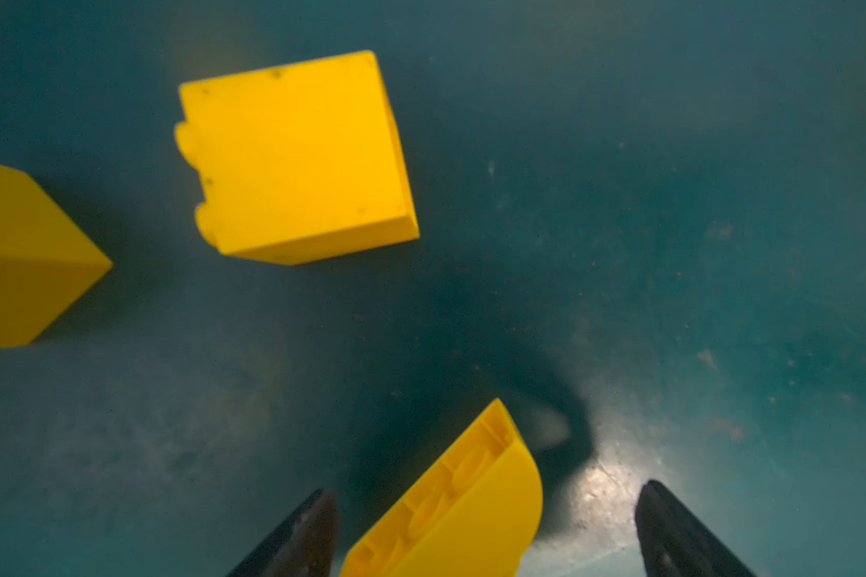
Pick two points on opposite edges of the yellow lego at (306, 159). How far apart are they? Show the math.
Actual size ≈ 4.0 cm
Opposite edges: (201, 182), (399, 140)
Size in pixels = √((399 - 201)² + (182 - 140)²) = 202 px
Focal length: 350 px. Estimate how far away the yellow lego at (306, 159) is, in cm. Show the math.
Distance = focal length × actual size / size in pixels = 350 × 4.0 / 202 = 6.9 cm
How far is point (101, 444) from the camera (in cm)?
9.8
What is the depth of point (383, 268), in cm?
10.3
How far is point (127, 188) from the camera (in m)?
0.096
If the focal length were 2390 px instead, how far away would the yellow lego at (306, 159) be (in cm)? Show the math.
Distance = focal length × actual size / size in pixels = 2390 × 4.0 / 202 = 47.3 cm
